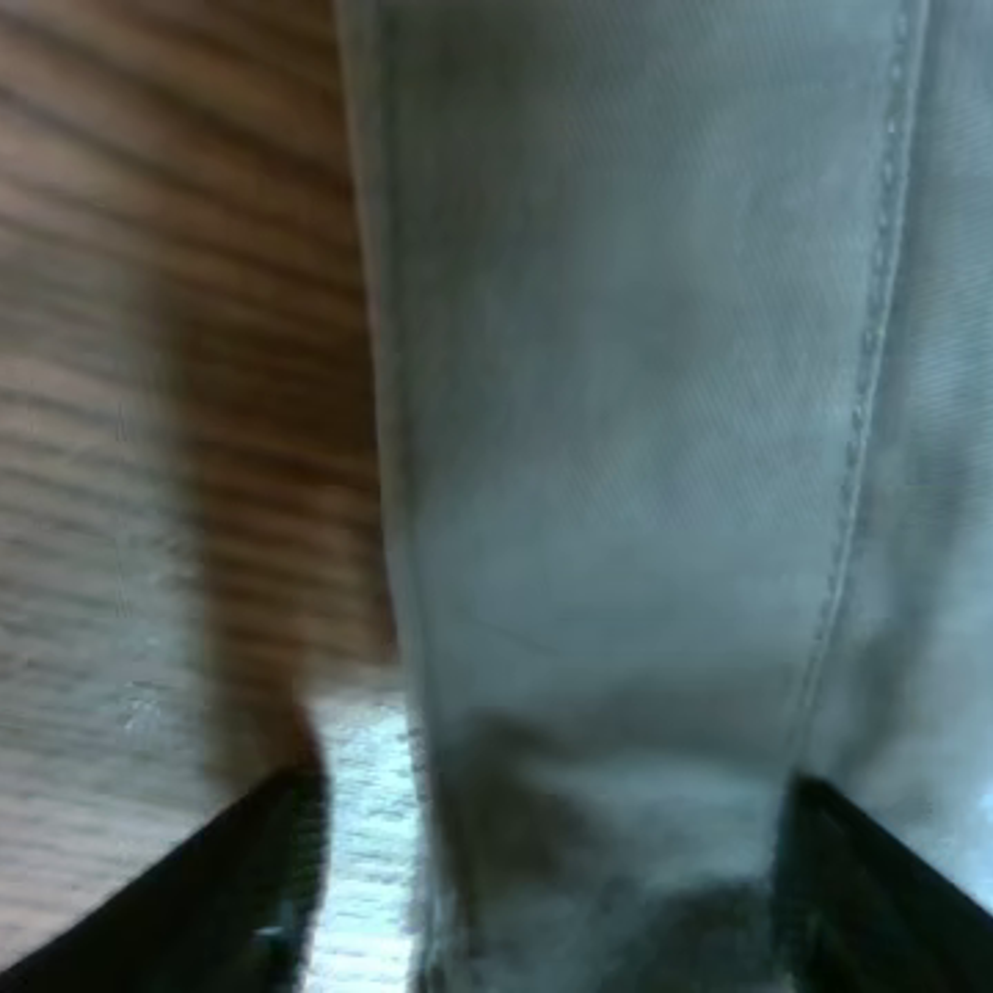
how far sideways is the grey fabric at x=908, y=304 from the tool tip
0.033 meters to the right
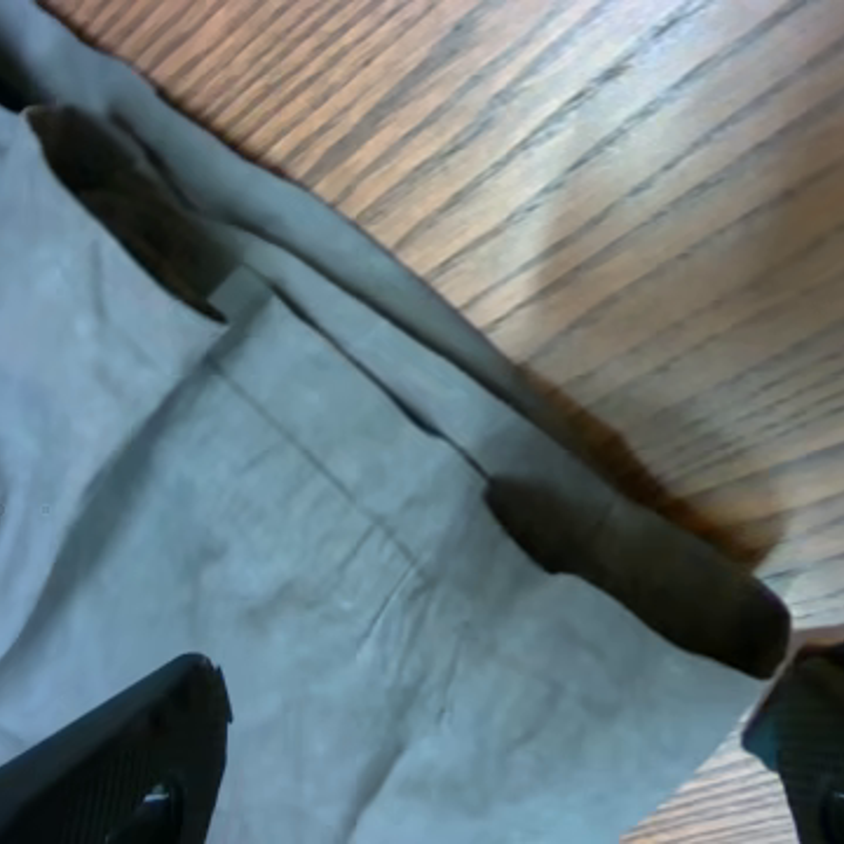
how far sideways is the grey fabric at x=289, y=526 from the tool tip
0.062 meters to the left
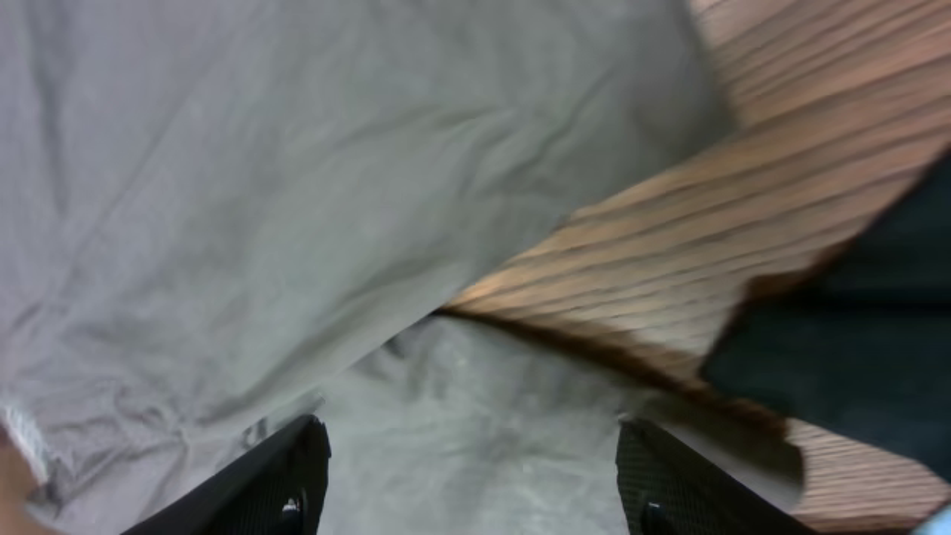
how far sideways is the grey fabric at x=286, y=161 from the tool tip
0.079 meters to the left
